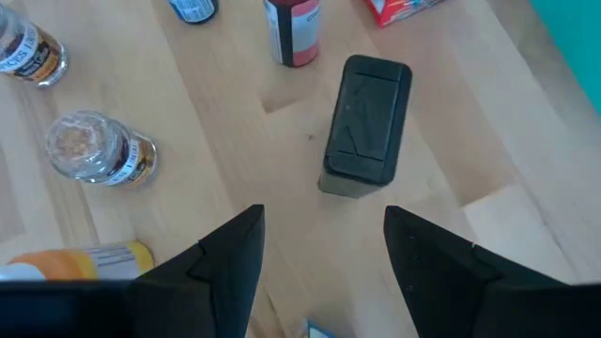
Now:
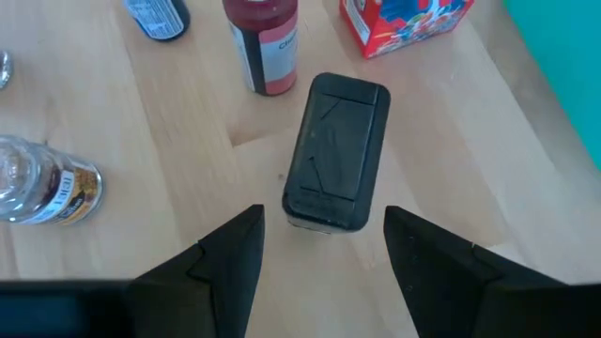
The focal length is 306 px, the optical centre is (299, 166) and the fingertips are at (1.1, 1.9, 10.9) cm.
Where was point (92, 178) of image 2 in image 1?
[150, 147]
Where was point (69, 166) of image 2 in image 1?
[133, 136]
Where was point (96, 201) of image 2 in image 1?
[154, 166]
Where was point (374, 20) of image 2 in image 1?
out of view
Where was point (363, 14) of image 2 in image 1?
out of view
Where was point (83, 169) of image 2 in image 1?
[142, 139]
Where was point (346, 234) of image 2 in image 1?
[376, 188]
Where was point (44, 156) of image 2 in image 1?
[118, 127]
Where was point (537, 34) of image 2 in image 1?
out of view
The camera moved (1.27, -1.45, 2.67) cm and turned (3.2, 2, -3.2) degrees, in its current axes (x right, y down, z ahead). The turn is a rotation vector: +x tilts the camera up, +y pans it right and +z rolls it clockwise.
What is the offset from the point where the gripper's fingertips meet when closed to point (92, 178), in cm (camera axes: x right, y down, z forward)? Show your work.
Same point in image 1: (150, 147)
Lens distortion: small
Without the rotation = (150, 147) rotated by (-3.2, -2, 3.2) degrees = (138, 155)
Shift in x = 138 - 92 = 46 px
Pixels from centre = 138 - 299 = -161 px
Depth = (focal length * move right - pixels from centre * move ahead) / shift = (306 * 1.27 - (-161) * 2.67) / 46 = (388.62 - (-429.87)) / 46 = 818.49 / 46 = 17.8 cm
Right of the camera = (x - centre x) * depth / focal length = (92 - 299) * 17.8 / 306 = -12.0 cm
Down from the camera = (y - centre y) * depth / focal length = (178 - 166) * 17.8 / 306 = 0.7 cm
Offset = (right, down, depth) - fingertips = (-12.0, 0.7, 17.8) - (1.1, 1.9, 10.9) = (-13.1, -1.2, 6.9) cm
Between the fingers? no
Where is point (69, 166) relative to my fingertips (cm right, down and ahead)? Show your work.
Same point in image 1: (133, 136)
Lens distortion: small
Without the rotation = (133, 136) rotated by (-3.2, -2, 3.2) degrees = (121, 143)
Shift in x = 121 - 69 = 52 px
Pixels from centre = 121 - 299 = -178 px
Depth = (focal length * move right - pixels from centre * move ahead) / shift = (306 * 1.27 - (-178) * 2.67) / 52 = (388.62 - (-475.26)) / 52 = 863.88 / 52 = 16.6 cm
Right of the camera = (x - centre x) * depth / focal length = (69 - 299) * 16.6 / 306 = -12.5 cm
Down from the camera = (y - centre y) * depth / focal length = (166 - 166) * 16.6 / 306 = 0.0 cm
Offset = (right, down, depth) - fingertips = (-12.5, 0.0, 16.6) - (1.1, 1.9, 10.9) = (-13.6, -1.9, 5.7) cm
Between the fingers? no
